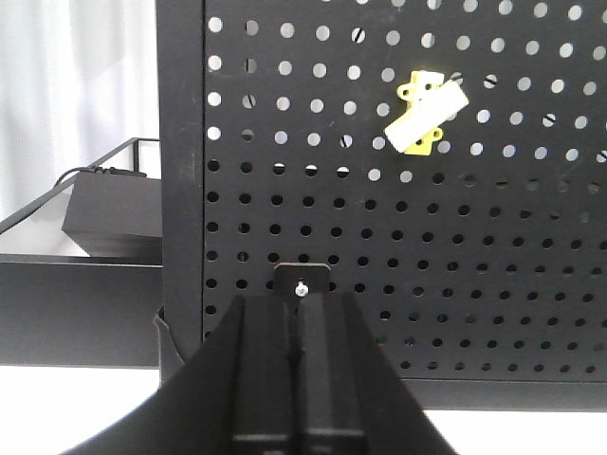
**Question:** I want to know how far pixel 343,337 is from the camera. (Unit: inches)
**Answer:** 4

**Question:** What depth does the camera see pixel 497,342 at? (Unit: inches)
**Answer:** 10

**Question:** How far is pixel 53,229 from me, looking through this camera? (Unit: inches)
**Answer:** 14

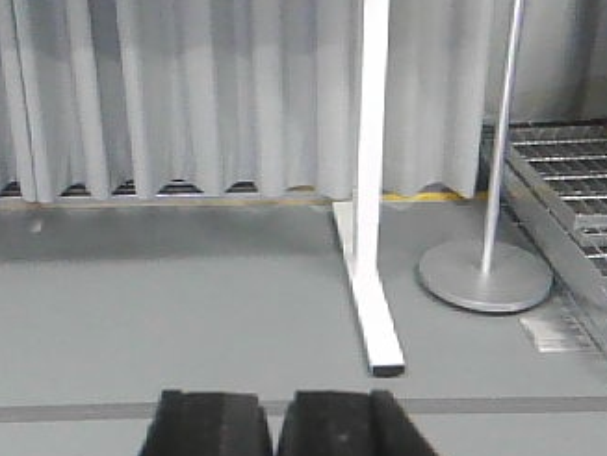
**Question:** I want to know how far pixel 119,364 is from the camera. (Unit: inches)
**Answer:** 67

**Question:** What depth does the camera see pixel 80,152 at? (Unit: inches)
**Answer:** 88

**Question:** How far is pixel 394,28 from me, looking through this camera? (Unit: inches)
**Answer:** 84

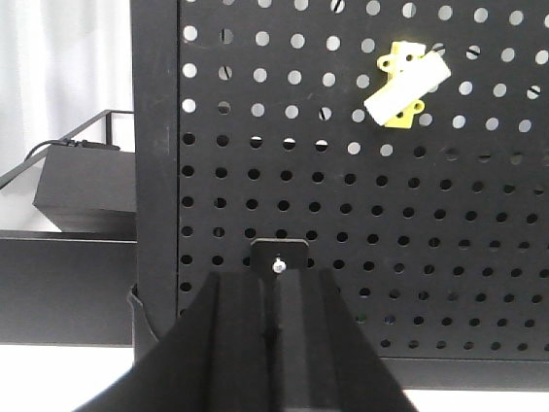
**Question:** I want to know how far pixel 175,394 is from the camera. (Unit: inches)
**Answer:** 3

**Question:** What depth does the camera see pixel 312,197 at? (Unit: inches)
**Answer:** 9

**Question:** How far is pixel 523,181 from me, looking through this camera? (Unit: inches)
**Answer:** 9

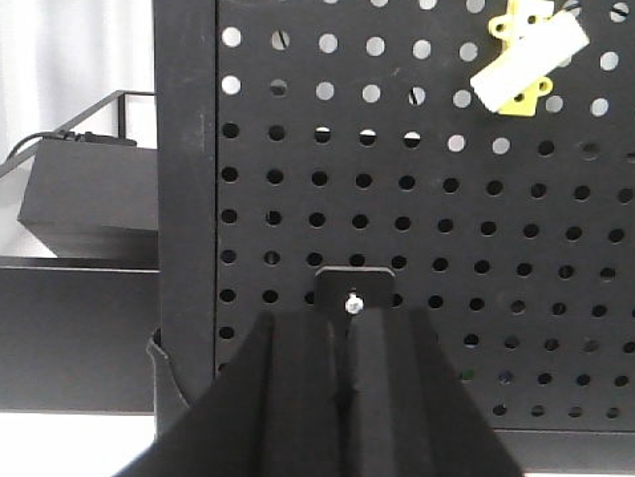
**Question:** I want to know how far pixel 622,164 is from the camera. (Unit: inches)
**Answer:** 9

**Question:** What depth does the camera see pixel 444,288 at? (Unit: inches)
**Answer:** 10

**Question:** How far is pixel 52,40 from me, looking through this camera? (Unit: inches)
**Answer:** 36

